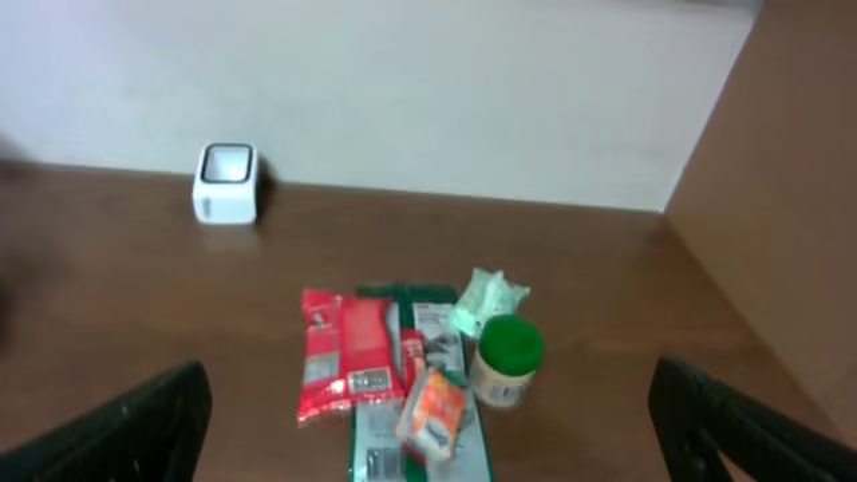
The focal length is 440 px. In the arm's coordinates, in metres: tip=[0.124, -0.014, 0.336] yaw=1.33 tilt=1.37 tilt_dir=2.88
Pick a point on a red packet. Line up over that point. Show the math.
Red packet: pixel (344, 354)
Going straight down, the gripper lands: below the image
Gap right in the image: about -0.064 m
Gap up in the image: about 0.258 m
Image right, in the arm's axes = (cos(yaw), sin(yaw)) = (cos(1.33), sin(1.33)) = (0.238, 0.971)
Image up, in the arm's axes = (-sin(yaw), cos(yaw)) = (-0.971, 0.238)
Move = gap right * image right + gap up * image up = -0.064 * (0.238, 0.971) + 0.258 * (-0.971, 0.238) = (-0.266, -0.001) m
Goal = tip + move = (0.124, -0.014) + (-0.266, -0.001) = (-0.142, -0.015) m
Length of the move = sqrt((-0.266)^2 + (-0.001)^2) = 0.266 m
Lined up before the move (within 0.02 m)? 0.266 >= 0.02, so no
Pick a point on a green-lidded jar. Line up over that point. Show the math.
Green-lidded jar: pixel (508, 360)
Going straight down, the gripper lands: below the image
Gap right in the image: about 0.108 m
Gap up in the image: about 0.232 m
Image right, in the arm's axes = (cos(yaw), sin(yaw)) = (cos(1.33), sin(1.33)) = (0.238, 0.971)
Image up, in the arm's axes = (-sin(yaw), cos(yaw)) = (-0.971, 0.238)
Move = gap right * image right + gap up * image up = 0.108 * (0.238, 0.971) + 0.232 * (-0.971, 0.238) = (-0.200, 0.160) m
Goal = tip + move = (0.124, -0.014) + (-0.200, 0.160) = (-0.076, 0.146) m
Length of the move = sqrt((-0.200)^2 + 0.160^2) = 0.256 m
Lined up before the move (within 0.02 m)? 0.256 >= 0.02, so no
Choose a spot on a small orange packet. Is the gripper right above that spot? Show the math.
Small orange packet: pixel (431, 414)
Going straight down, the gripper lands: below the image
Gap right in the image: about 0.031 m
Gap up in the image: about 0.184 m
Image right, in the arm's axes = (cos(yaw), sin(yaw)) = (cos(1.33), sin(1.33)) = (0.238, 0.971)
Image up, in the arm's axes = (-sin(yaw), cos(yaw)) = (-0.971, 0.238)
Move = gap right * image right + gap up * image up = 0.031 * (0.238, 0.971) + 0.184 * (-0.971, 0.238) = (-0.171, 0.074) m
Goal = tip + move = (0.124, -0.014) + (-0.171, 0.074) = (-0.047, 0.060) m
Length of the move = sqrt((-0.171)^2 + 0.074^2) = 0.186 m
Lined up (within 0.02 m)? 0.186 >= 0.02, so no
